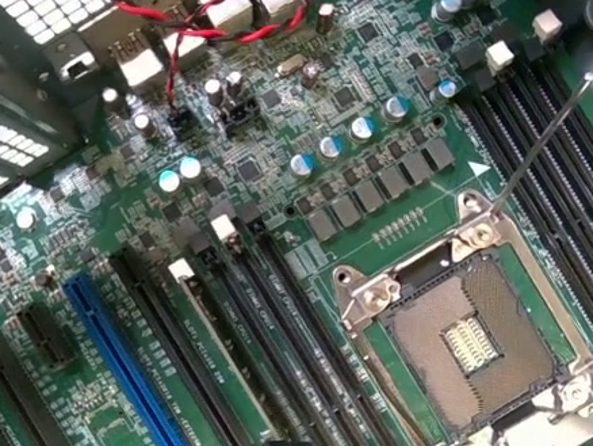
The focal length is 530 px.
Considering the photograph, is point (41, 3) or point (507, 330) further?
point (507, 330)

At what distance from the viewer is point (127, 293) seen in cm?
20.0

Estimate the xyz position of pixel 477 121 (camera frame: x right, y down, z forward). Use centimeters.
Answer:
(6.7, -3.8, 21.0)

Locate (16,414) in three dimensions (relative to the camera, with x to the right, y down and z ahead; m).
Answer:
(-0.104, 0.071, 0.185)

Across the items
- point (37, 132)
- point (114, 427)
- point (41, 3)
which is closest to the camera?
point (41, 3)

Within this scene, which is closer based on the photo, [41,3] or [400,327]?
[41,3]

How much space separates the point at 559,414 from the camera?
0.204m

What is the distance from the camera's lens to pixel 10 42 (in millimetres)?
153

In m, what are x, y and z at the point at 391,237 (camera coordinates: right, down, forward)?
(0.036, 0.006, 0.209)

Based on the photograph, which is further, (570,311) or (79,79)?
(570,311)

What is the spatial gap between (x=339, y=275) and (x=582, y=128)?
0.349 feet

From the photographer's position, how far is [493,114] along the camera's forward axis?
0.703 ft

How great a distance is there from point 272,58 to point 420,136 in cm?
6.4

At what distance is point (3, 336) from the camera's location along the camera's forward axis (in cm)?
19.4

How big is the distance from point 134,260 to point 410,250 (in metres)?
0.105

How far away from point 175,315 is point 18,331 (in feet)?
0.203

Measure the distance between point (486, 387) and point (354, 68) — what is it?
13.2 centimetres

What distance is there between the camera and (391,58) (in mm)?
214

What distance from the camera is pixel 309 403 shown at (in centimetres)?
20.2

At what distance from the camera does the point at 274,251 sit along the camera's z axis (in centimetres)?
20.0

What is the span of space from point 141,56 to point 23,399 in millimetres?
134

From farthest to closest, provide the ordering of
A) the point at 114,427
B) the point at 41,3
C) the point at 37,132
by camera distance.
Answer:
the point at 114,427 → the point at 37,132 → the point at 41,3

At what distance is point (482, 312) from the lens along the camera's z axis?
0.208 meters
